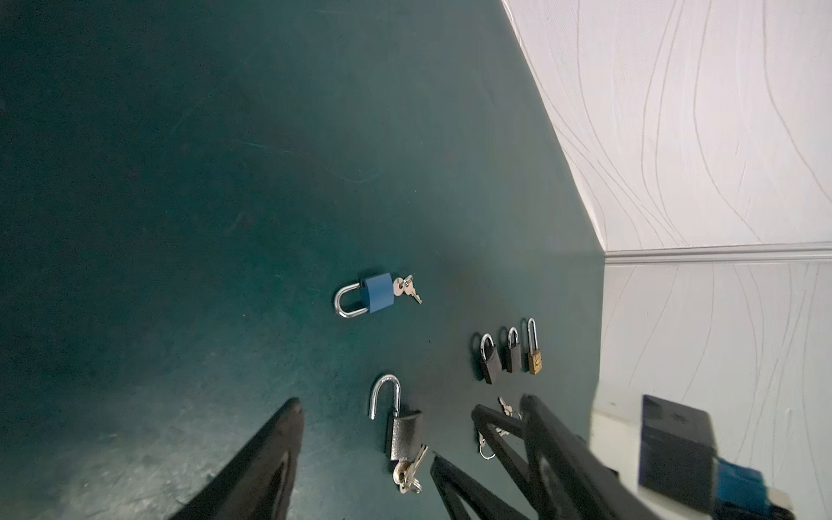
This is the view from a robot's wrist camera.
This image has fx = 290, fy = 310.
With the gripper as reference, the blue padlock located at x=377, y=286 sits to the left.
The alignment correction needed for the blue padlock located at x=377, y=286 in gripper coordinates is 23 mm left and 33 mm down.
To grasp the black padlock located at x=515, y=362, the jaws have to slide right.
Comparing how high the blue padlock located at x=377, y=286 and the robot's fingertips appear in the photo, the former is higher.
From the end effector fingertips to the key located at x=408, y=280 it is 162 mm.
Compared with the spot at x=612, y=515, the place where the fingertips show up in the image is higher.
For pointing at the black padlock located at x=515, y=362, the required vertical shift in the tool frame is down.
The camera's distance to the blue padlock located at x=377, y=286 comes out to 218 mm.
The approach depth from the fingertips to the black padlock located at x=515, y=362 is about 214 mm.
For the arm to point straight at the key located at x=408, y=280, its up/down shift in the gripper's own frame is 48 mm down.
